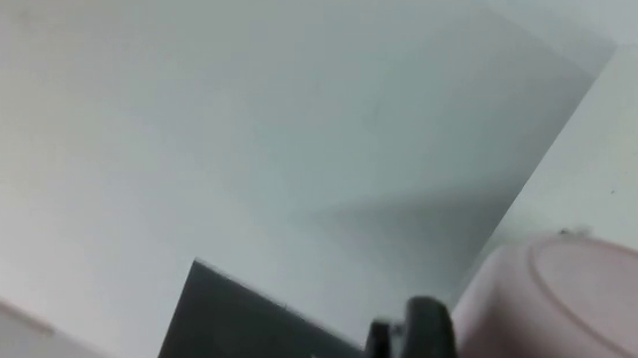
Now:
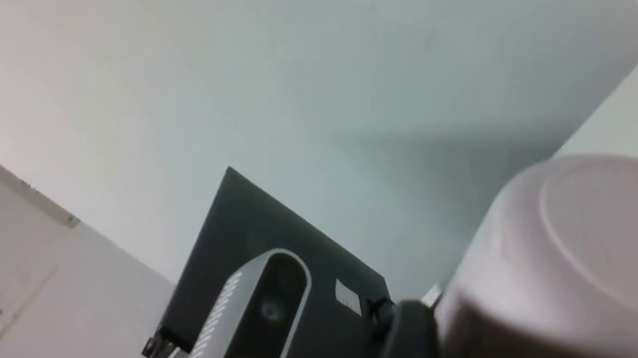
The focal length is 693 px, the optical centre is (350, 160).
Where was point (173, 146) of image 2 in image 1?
[135, 246]
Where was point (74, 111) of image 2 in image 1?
[33, 225]
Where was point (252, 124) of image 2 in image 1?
[211, 214]
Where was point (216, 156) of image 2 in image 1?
[180, 250]
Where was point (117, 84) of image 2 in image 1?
[74, 193]
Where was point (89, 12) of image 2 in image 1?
[38, 127]
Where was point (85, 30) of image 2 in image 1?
[37, 145]
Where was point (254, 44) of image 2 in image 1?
[204, 137]
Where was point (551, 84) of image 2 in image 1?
[492, 141]
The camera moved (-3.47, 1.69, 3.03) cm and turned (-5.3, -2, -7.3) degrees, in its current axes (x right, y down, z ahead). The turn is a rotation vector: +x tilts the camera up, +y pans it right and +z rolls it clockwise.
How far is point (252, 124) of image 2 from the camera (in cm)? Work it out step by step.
Match in image 1: (211, 214)
Lens distortion: small
With the camera's turn undone = (211, 214) rotated by (5.3, 2, 7.3) degrees = (235, 133)
Disparity in x = 235 - 252 = -17 px
Pixels from centre = 235 - 350 = -115 px
Depth = (focal length · move right - pixels from centre · move ahead) / disparity = (693 · (-3.47) - (-115) · 3.03) / (-17) = (-2404.71 - (-348.45)) / (-17) = -2056.26 / (-17) = 121.0 cm
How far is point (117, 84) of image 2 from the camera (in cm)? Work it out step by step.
Match in image 1: (74, 193)
Lens distortion: small
With the camera's turn undone = (74, 193) rotated by (5.3, 2, 7.3) degrees = (103, 96)
Disparity in x = 103 - 117 = -14 px
Pixels from centre = 103 - 350 = -247 px
Depth = (focal length · move right - pixels from centre · move ahead) / disparity = (693 · (-3.47) - (-247) · 3.03) / (-14) = (-2404.71 - (-748.41)) / (-14) = -1656.3 / (-14) = 118.3 cm
